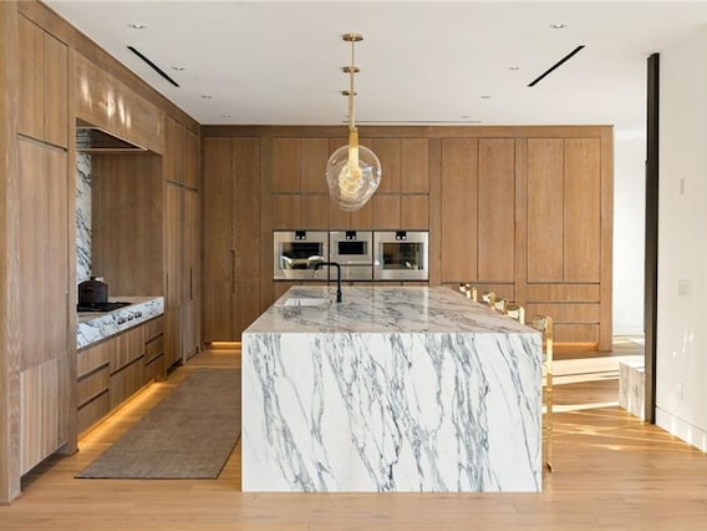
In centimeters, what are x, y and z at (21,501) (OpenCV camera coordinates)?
(-161, 114, 384)

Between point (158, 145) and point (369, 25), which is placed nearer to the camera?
point (369, 25)

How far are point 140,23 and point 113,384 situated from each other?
249 cm

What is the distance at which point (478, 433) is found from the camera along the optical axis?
3939 mm

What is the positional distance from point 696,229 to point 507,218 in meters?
4.27

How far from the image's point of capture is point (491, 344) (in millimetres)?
3906

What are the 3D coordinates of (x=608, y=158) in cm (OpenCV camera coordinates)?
(292, -122, 913)

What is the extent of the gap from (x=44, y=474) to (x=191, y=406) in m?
1.81

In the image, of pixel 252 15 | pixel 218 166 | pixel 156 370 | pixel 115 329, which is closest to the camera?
pixel 252 15

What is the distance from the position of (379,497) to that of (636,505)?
4.04 ft

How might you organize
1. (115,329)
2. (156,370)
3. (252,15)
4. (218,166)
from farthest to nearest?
(218,166) > (156,370) > (115,329) > (252,15)

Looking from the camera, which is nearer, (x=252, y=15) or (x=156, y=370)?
(x=252, y=15)

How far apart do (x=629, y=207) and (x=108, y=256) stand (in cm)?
683

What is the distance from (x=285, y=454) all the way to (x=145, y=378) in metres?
2.97

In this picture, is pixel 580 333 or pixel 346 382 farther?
pixel 580 333

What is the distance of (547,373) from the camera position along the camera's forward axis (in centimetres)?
460

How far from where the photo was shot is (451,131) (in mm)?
9123

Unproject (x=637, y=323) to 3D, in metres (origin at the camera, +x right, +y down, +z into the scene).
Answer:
(3.81, 0.78, 10.67)

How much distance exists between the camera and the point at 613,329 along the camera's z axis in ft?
32.9

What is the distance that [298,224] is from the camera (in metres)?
9.18

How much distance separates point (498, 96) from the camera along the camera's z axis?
23.7ft

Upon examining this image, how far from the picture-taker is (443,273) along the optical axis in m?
9.24

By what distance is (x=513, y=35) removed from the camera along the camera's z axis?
5.04m
